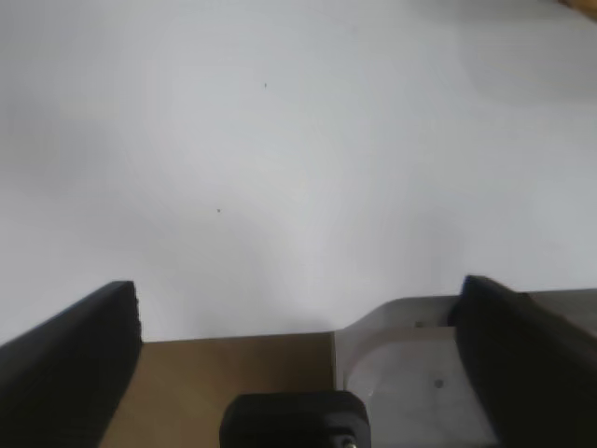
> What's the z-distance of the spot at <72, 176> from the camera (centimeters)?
33.1
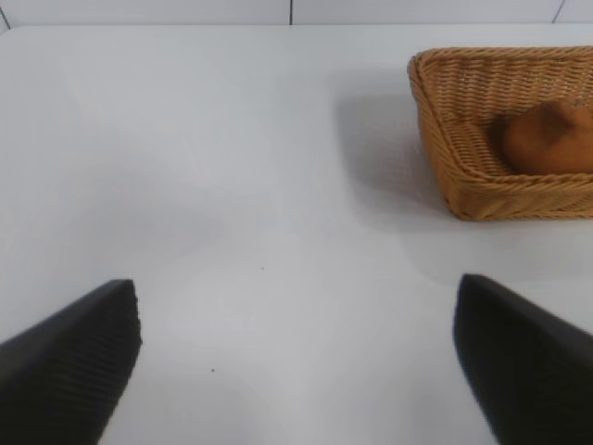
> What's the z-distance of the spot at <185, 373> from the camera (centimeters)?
36.1
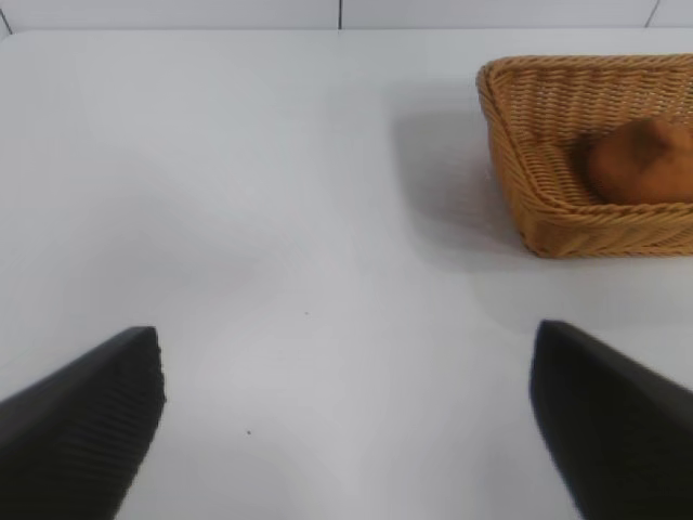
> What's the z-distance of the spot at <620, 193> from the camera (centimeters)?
47.6
